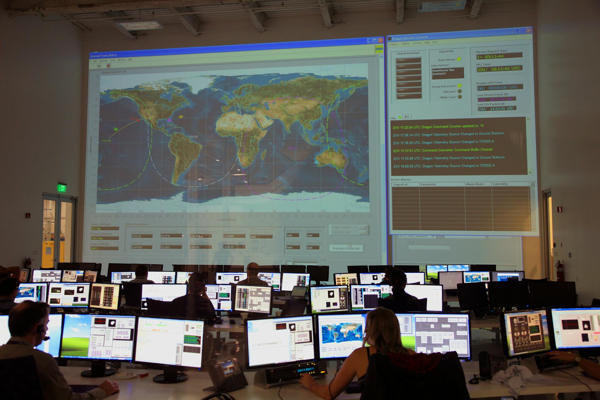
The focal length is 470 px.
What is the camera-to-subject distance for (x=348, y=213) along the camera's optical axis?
877 cm

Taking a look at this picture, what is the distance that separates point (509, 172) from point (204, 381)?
23.0ft

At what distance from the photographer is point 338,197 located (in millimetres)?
8836

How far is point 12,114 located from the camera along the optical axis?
27.6 feet

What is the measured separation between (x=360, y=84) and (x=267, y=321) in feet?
21.9

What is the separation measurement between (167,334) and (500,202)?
6914 millimetres

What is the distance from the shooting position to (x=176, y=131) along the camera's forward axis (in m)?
9.43

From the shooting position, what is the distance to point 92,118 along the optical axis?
979 cm

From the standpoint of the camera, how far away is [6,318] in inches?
125

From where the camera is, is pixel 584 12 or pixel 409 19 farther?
pixel 409 19

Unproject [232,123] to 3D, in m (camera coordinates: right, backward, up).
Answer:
(-1.33, -9.30, 1.52)

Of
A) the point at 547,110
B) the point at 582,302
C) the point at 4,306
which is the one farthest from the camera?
the point at 547,110

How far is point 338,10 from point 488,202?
4643mm

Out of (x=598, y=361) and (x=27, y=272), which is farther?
(x=27, y=272)

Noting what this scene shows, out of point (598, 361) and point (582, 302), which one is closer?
point (598, 361)

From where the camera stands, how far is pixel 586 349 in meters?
3.53

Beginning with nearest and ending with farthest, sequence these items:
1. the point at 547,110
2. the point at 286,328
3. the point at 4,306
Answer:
the point at 286,328 < the point at 4,306 < the point at 547,110

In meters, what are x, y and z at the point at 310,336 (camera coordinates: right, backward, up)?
(0.07, -3.20, -0.93)

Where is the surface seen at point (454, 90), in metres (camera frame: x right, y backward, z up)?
(2.83, -8.61, 2.01)

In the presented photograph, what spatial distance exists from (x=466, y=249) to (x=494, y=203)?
95 cm

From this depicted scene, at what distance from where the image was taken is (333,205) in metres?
8.84

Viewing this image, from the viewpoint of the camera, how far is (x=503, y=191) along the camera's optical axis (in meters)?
8.33

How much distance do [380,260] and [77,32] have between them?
798cm
